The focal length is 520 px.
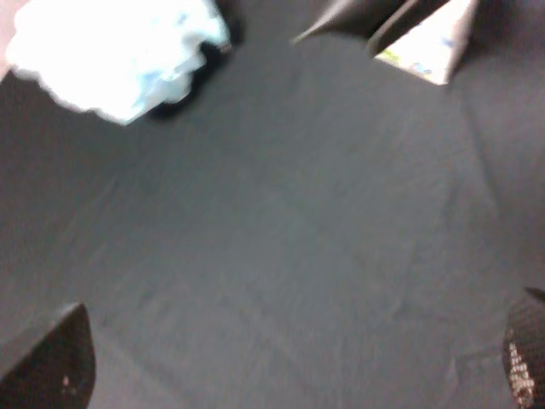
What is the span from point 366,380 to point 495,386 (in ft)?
0.311

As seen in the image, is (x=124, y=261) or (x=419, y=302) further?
(x=124, y=261)

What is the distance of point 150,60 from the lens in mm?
425

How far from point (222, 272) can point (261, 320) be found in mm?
53

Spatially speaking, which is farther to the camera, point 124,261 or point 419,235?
point 124,261

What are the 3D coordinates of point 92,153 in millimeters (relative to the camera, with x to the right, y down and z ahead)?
(-171, -46, 497)

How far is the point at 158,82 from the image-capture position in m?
0.438

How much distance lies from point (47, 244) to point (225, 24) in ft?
0.870

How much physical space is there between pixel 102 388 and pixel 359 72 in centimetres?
35.6

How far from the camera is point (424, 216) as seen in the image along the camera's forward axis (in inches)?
16.54

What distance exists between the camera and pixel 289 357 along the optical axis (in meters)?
0.428

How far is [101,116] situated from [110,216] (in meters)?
0.098

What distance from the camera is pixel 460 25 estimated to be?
376 mm

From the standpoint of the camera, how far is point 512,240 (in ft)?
1.319

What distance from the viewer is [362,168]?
0.437 m

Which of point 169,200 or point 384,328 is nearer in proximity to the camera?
point 384,328

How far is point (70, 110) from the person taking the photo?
1.669 ft

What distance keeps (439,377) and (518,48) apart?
26.7 cm

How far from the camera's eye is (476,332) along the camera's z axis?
400mm

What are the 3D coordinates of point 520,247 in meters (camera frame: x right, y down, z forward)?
(0.191, 0.035, 0.400)

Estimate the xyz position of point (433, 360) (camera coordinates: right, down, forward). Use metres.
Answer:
(0.125, 0.123, 0.404)
